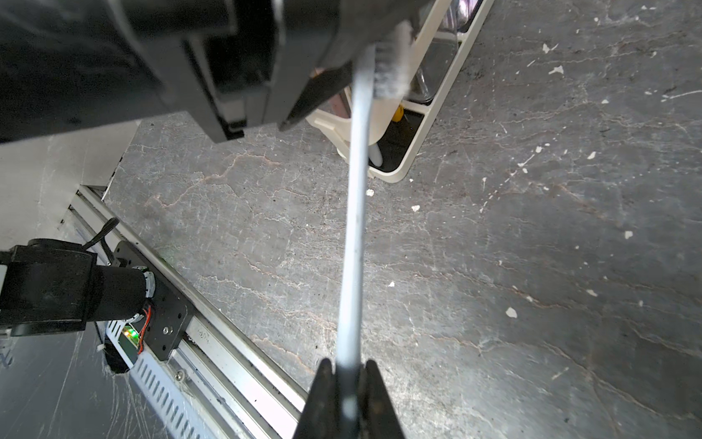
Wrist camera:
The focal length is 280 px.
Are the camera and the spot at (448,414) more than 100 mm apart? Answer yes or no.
Yes
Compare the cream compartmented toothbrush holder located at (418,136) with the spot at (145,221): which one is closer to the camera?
The cream compartmented toothbrush holder located at (418,136)
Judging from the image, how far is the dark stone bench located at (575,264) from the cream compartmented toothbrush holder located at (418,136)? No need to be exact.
About 160 mm
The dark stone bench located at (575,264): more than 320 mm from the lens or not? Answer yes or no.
No
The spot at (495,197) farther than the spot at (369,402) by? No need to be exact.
About 170 mm
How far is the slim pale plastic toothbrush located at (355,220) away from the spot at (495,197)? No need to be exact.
About 198 mm
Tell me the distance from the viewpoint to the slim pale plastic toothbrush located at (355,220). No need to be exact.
About 90 mm
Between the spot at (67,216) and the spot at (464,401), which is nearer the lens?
The spot at (464,401)
